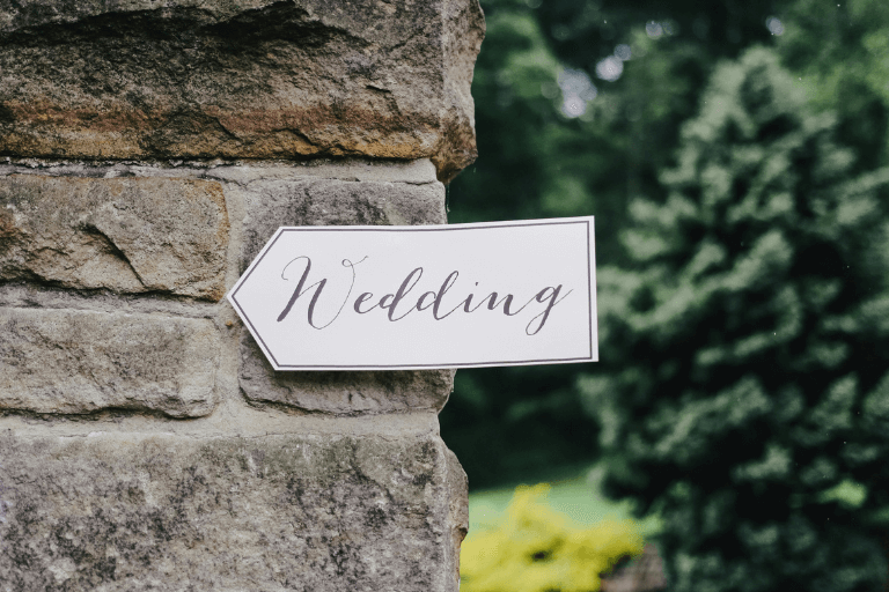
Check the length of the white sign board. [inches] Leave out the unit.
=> 11.2
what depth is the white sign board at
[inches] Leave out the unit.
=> 28.1
